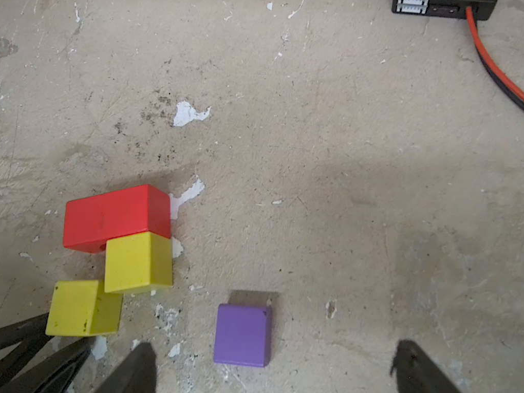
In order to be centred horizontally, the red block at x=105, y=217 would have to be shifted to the right.
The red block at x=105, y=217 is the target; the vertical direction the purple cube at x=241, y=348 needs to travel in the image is up.
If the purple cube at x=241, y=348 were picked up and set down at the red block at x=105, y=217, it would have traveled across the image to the left.
